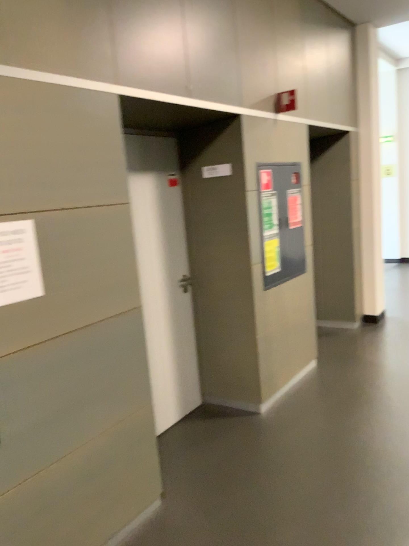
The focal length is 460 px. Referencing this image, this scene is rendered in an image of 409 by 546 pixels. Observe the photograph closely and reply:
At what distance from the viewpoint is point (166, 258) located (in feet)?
10.3

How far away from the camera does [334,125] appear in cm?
422

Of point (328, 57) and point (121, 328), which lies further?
point (328, 57)

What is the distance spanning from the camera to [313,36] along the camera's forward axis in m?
3.76

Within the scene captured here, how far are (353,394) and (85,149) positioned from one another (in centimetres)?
266

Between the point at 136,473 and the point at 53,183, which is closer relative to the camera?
the point at 53,183

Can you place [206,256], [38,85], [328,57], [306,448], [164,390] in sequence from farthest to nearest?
[328,57], [206,256], [164,390], [306,448], [38,85]

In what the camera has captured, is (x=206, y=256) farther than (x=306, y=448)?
Yes

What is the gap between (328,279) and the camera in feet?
16.3

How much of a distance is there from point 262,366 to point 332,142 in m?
2.64

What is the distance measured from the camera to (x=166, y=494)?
2.48 meters

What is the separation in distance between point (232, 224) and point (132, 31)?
4.63 feet

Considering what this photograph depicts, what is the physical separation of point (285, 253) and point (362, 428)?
1.34 m

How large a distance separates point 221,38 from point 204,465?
2.55 metres

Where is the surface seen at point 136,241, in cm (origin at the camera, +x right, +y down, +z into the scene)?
(-42, -16, 285)

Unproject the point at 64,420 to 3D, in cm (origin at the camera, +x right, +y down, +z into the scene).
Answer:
(-57, 63, 188)

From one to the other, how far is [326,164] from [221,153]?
2059mm

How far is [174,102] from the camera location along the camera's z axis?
7.87 feet

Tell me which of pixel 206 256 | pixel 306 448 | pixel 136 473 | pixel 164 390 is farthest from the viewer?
pixel 206 256

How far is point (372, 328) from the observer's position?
16.2ft

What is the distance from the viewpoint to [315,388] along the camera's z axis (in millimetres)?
3613

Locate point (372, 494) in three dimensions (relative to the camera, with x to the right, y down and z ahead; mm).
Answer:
(873, 1174, 2363)

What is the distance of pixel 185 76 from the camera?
246cm
